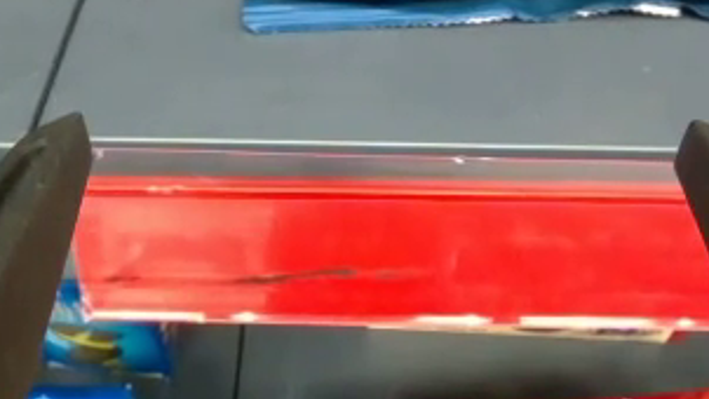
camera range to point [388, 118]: 19.9 centimeters
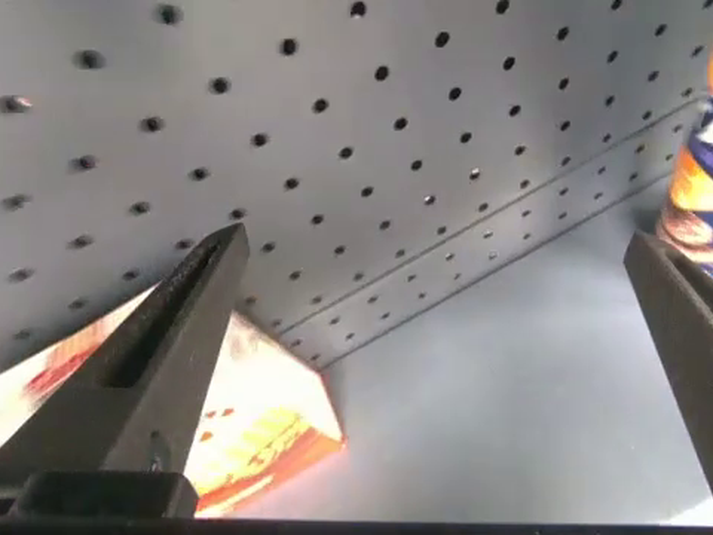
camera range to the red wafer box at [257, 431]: 21.8 centimeters
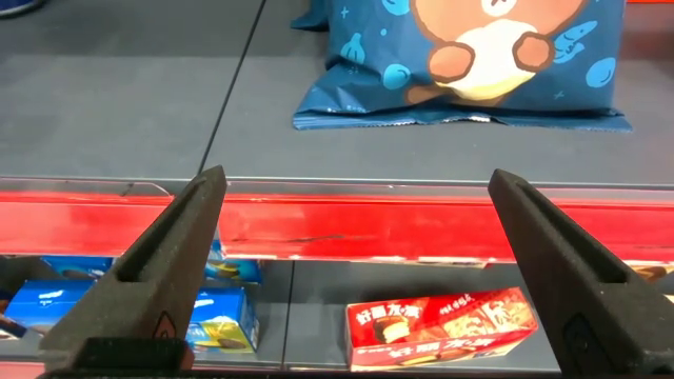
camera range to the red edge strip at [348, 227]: 19.3 centimeters
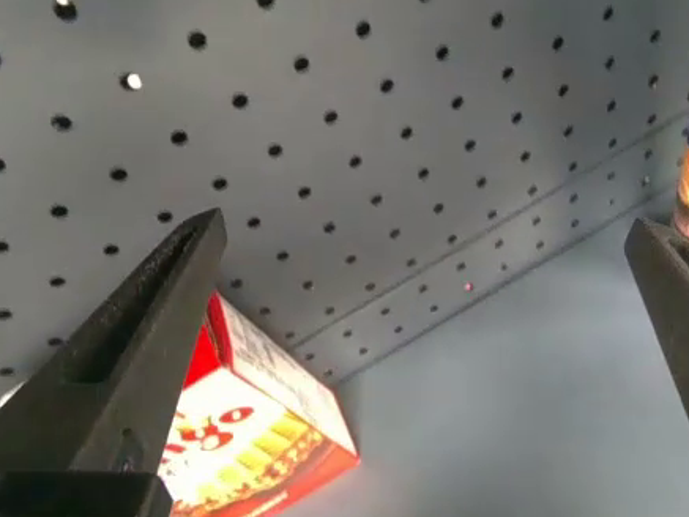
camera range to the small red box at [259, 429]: 22.3 centimeters
